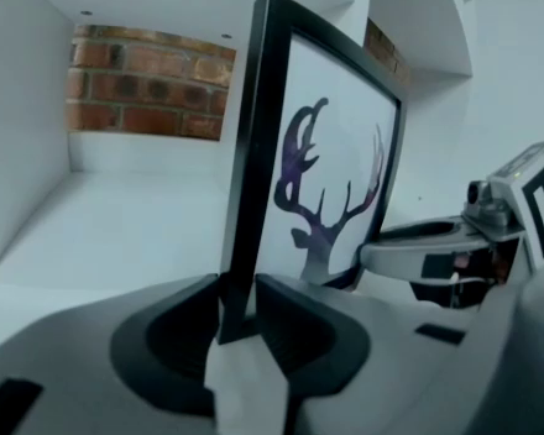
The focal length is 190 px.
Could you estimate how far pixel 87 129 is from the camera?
0.22 metres

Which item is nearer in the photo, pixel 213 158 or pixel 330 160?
pixel 330 160

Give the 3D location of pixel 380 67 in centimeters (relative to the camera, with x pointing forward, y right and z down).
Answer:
(10.7, 8.8, -10.7)

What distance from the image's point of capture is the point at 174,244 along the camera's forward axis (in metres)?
0.17

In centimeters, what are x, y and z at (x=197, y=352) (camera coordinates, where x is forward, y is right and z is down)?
(7.9, -3.3, 6.8)

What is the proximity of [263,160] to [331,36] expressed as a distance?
0.09 meters

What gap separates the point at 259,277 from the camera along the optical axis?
0.11 meters

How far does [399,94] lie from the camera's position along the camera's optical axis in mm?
126

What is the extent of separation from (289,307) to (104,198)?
0.796 feet

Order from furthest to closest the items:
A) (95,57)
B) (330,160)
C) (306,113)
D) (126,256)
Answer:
(95,57) > (126,256) > (330,160) > (306,113)

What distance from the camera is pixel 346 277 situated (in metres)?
0.17

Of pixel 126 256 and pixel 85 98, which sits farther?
pixel 85 98

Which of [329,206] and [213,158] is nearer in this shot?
[329,206]

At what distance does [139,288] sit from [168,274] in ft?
0.09

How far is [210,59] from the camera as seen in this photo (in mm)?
274

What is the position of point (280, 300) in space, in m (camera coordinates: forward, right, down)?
(0.087, 0.004, 0.039)

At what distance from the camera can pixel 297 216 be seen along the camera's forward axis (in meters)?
0.12

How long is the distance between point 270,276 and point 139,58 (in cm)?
39.9

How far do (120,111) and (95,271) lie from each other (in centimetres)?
30.7

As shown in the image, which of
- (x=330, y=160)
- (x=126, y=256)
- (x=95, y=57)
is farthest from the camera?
(x=95, y=57)

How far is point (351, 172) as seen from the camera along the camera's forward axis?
0.421 feet

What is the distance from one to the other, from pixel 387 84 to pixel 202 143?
27.8cm

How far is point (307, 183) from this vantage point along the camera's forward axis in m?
0.11
